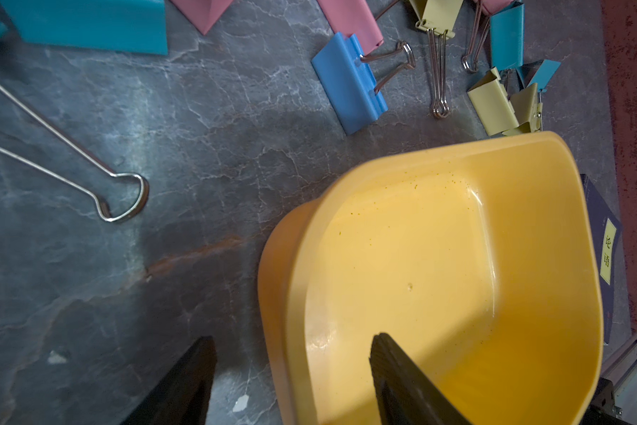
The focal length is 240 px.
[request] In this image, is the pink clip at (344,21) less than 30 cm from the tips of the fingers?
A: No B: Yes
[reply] B
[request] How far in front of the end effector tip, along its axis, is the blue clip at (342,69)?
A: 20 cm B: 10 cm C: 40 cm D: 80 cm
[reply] B
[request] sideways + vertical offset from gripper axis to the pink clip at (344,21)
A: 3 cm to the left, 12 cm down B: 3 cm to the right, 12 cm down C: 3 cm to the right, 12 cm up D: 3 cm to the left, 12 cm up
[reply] C
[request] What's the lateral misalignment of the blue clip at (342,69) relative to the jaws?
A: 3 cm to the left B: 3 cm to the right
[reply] B
